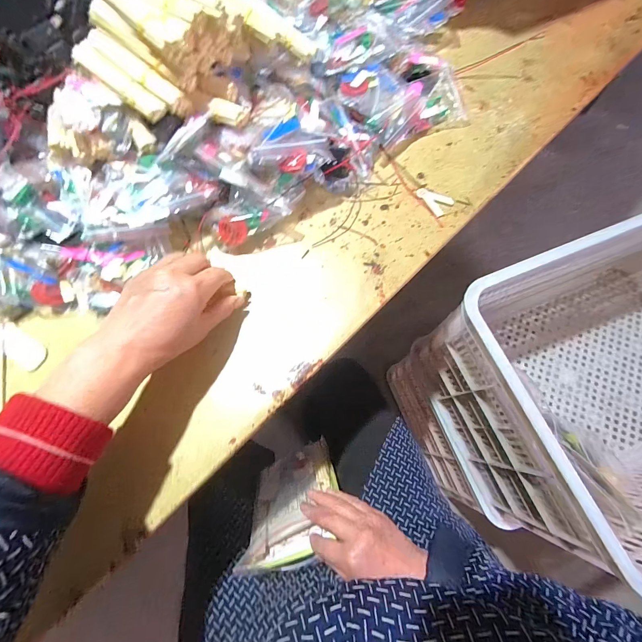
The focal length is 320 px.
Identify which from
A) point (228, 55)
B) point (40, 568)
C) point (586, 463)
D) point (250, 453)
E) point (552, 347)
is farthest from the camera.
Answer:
point (552, 347)

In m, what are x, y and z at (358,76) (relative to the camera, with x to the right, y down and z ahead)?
(0.046, -0.299, 0.393)

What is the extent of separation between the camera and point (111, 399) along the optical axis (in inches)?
9.62

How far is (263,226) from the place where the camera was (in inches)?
14.49

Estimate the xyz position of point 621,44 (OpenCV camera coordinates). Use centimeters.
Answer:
(43.6, -40.2, 47.7)

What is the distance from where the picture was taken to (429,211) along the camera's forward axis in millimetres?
395

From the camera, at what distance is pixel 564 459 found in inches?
15.72

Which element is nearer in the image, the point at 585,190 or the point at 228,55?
the point at 228,55

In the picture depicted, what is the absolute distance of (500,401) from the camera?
487 millimetres

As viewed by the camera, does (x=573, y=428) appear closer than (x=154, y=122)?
No

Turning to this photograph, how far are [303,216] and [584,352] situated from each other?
742 mm

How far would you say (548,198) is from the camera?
4.558 feet

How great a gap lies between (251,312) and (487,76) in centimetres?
47.0

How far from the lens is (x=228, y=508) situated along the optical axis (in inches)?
19.06

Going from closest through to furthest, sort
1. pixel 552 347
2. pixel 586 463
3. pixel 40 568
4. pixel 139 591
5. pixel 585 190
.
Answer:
pixel 40 568, pixel 586 463, pixel 552 347, pixel 139 591, pixel 585 190

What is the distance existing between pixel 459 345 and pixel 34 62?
2.157ft

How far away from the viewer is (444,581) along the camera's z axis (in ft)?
1.033

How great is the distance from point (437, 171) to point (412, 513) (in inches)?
17.95

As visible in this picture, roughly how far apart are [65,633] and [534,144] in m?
1.376

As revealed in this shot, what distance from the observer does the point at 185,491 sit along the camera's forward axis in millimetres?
300

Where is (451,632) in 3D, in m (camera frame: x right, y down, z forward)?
(0.085, 0.203, 0.212)

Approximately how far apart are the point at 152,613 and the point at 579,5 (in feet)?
5.111
